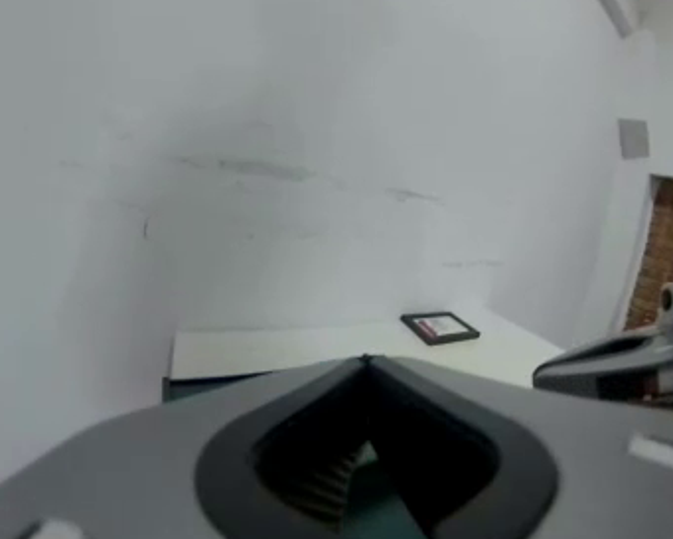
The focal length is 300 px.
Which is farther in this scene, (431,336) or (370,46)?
(431,336)

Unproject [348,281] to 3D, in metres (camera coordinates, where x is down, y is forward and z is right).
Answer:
(0.023, 0.581, 0.023)

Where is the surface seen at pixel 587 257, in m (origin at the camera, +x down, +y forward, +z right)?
(-0.014, 1.112, 1.141)

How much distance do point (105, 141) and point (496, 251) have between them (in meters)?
0.888

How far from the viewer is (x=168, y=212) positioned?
16.08 inches

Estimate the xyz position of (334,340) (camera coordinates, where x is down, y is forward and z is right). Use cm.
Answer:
(13.3, 55.9, -0.4)

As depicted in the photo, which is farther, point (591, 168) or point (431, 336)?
point (591, 168)

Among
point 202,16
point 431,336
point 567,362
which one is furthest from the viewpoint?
point 431,336

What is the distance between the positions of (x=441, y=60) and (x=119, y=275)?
0.709 m

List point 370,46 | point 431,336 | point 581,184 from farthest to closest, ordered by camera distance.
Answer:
point 581,184 → point 431,336 → point 370,46

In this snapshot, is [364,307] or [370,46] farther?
[364,307]

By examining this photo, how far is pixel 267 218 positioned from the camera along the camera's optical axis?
0.475 m

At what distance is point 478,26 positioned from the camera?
1.640 ft

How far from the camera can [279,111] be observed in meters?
0.421

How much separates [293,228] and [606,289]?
184.5 centimetres

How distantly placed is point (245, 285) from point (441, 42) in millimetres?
614

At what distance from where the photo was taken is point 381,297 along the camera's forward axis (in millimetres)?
631

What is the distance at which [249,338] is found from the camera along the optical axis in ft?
1.674

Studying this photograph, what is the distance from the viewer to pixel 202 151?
39.7 cm

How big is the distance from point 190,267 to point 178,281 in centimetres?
3.0

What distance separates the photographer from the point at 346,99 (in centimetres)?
45.4

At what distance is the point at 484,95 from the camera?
0.571 metres

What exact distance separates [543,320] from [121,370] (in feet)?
4.381
